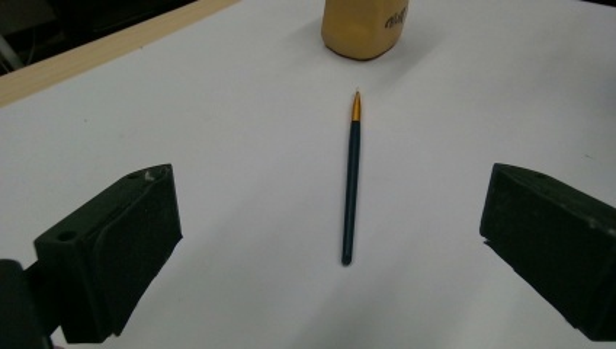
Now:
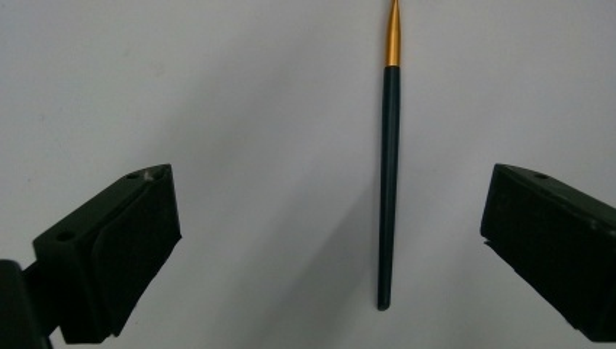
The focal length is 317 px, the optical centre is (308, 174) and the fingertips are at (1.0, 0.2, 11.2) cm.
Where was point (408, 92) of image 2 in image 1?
[367, 137]
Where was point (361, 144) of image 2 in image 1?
[333, 163]
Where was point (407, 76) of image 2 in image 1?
[366, 128]
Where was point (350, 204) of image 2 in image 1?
[323, 197]
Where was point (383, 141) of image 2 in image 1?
[349, 160]
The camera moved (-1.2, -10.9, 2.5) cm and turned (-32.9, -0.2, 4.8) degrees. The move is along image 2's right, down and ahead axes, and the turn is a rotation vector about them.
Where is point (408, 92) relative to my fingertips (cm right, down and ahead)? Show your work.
Same point in image 1: (367, 137)
Lens distortion: small
With the camera's turn undone = (367, 137) rotated by (32.9, 0.2, -4.8) degrees = (372, -95)
Parallax in y = -95 − 92 = -187 px
Pixels from centre = -95 − 174 = -269 px
Depth = (focal length × move down − pixels from centre × move ahead) ÷ parallax = (317 × (-10.9) − (-269) × 2.5) ÷ (-187) = (-3455.3 − (-672.5)) ÷ (-187) = -2782.8 ÷ (-187) = 14.9 cm
Right of the camera = (x − centre x) × depth ÷ focal length = (408 − 308) × 14.9 ÷ 317 = 4.7 cm
Down from the camera = (y − centre y) × depth ÷ focal length = (92 − 174) × 14.9 ÷ 317 = -3.9 cm
From the fingertips = (right, down, depth) − fingertips = (4.7, -3.9, 14.9) − (1.0, 0.2, 11.2) = (3.7, -4.1, 3.7) cm
Would closing now pinch that exact spot? no
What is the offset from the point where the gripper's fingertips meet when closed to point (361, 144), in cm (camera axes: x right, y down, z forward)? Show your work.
Same point in image 1: (333, 163)
Lens distortion: small
With the camera's turn undone = (333, 163) rotated by (32.9, 0.2, -4.8) degrees = (330, -50)
Parallax in y = -50 − 144 = -194 px
Pixels from centre = -50 − 174 = -224 px
Depth = (focal length × move down − pixels from centre × move ahead) ÷ parallax = (317 × (-10.9) − (-224) × 2.5) ÷ (-194) = (-3455.3 − (-560)) ÷ (-194) = -2895.3 ÷ (-194) = 14.9 cm
Right of the camera = (x − centre x) × depth ÷ focal length = (361 − 308) × 14.9 ÷ 317 = 2.5 cm
Down from the camera = (y − centre y) × depth ÷ focal length = (144 − 174) × 14.9 ÷ 317 = -1.4 cm
From the fingertips = (right, down, depth) − fingertips = (2.5, -1.4, 14.9) − (1.0, 0.2, 11.2) = (1.5, -1.6, 3.7) cm
Would closing now pinch that exact spot? no
